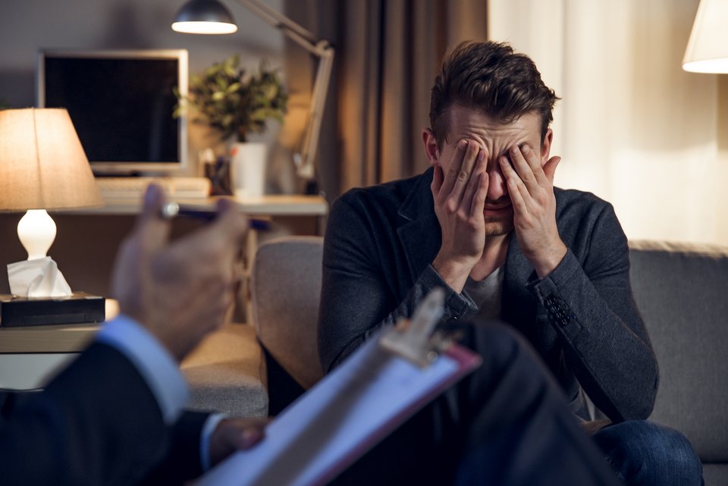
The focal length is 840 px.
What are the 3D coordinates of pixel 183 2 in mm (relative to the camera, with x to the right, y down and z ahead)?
(-674, -900, 3154)

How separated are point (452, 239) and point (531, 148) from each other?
213 mm

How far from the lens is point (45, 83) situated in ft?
9.65

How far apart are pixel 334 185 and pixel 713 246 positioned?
1584 mm

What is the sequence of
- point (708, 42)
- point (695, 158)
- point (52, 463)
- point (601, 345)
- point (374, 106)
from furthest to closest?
point (374, 106)
point (695, 158)
point (708, 42)
point (601, 345)
point (52, 463)

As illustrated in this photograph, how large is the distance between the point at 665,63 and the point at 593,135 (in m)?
0.29

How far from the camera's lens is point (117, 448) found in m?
0.66

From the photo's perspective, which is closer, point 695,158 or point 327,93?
point 695,158

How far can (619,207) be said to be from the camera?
2.52 m

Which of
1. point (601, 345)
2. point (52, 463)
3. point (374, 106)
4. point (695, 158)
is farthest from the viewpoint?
point (374, 106)

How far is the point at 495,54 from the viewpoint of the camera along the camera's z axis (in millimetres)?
1464

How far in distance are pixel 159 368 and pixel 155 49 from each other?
8.74 ft

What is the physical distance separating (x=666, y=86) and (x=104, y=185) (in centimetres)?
180

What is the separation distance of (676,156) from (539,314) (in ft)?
4.37

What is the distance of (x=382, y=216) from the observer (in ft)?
4.89

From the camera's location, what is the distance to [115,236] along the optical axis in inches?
127

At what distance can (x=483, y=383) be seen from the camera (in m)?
0.82

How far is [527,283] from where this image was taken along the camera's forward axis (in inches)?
54.7

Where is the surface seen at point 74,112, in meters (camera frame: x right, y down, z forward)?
(-1.01, -0.45, 2.94)

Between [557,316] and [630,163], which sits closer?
[557,316]

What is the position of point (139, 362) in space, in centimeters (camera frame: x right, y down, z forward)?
(-18, 9, 66)

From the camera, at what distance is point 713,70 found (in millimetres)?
2197
